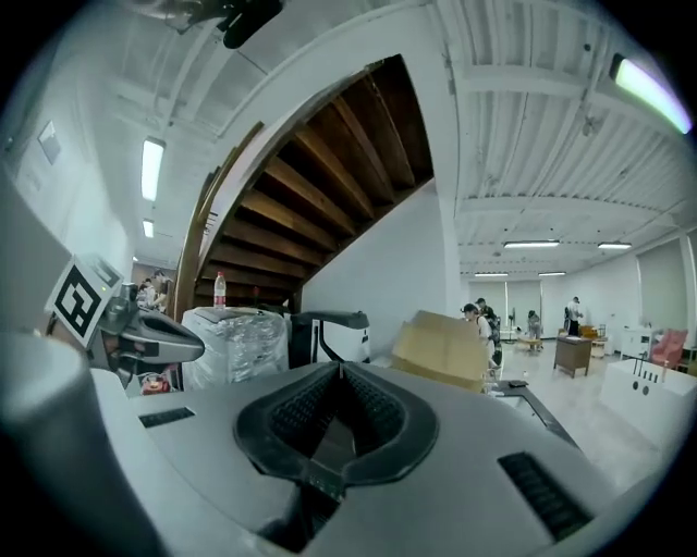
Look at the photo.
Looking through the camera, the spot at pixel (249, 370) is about 69.8 cm away.
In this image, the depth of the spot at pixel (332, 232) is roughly 169.7 cm.
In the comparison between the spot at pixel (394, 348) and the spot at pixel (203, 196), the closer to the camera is the spot at pixel (394, 348).
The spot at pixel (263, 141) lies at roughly 90.2 cm from the camera.
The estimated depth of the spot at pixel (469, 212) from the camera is 176.3 cm.
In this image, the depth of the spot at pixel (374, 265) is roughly 170.2 cm.
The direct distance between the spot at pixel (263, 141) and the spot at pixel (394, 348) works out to 166.8 cm.
